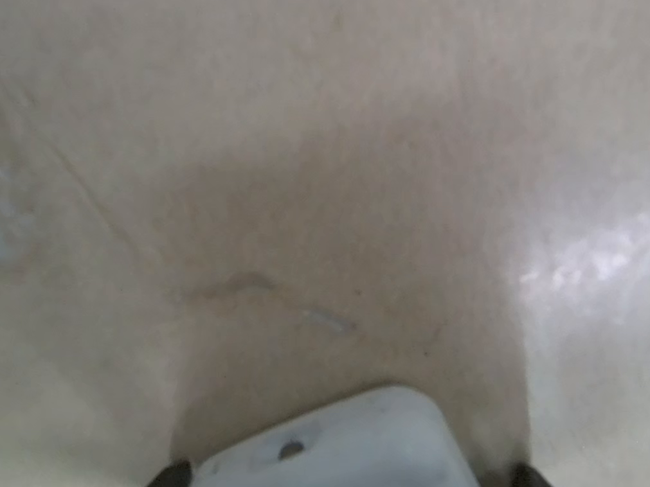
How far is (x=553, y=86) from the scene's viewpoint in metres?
0.060

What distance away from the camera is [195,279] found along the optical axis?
0.252 ft

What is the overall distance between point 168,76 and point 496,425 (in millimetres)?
84

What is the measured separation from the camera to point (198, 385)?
3.41 inches

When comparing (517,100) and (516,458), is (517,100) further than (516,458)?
No

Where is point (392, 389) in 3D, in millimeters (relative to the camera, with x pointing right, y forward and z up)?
(13, 82, -26)

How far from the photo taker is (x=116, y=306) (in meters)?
0.080

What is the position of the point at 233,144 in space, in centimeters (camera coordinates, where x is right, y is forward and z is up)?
(-1.4, 6.7, 1.4)

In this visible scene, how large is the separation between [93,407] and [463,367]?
0.245ft

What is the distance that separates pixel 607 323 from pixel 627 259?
0.012 m

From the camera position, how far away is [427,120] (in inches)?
2.50

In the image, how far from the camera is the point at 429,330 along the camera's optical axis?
0.257 feet

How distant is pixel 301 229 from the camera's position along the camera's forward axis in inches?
2.83

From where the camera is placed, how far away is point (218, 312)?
0.260ft

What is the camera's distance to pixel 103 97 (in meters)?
0.065

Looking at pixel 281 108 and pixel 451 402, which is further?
pixel 451 402

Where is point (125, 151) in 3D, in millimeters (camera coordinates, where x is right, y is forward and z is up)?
(-30, 69, 13)

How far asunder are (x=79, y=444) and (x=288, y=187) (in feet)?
0.237

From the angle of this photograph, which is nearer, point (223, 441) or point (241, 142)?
point (241, 142)

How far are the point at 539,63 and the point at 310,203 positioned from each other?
3.8 centimetres

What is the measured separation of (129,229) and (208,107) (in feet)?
0.079
